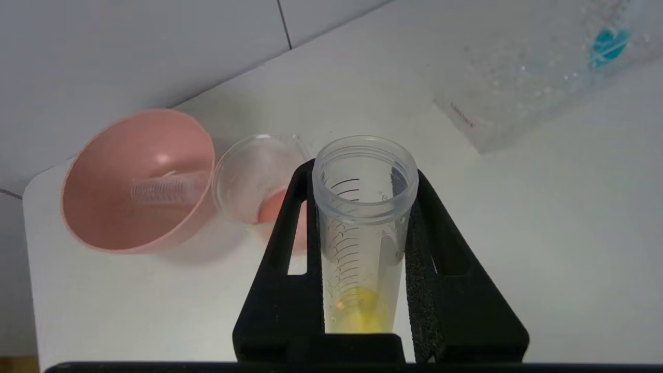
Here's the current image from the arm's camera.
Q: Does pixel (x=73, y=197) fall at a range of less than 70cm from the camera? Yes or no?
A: yes
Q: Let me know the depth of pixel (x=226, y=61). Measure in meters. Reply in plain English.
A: The depth of pixel (x=226, y=61) is 0.431m.
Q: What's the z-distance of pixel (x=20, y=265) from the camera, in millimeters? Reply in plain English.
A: The distance between the lens and pixel (x=20, y=265) is 533mm.
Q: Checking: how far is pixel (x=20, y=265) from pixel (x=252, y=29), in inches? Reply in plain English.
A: Straight-line distance, pixel (x=20, y=265) to pixel (x=252, y=29): 20.8in.
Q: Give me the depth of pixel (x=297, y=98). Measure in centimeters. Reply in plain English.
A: Looking through the camera, pixel (x=297, y=98) is about 42.3cm away.
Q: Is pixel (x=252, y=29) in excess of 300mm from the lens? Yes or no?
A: yes
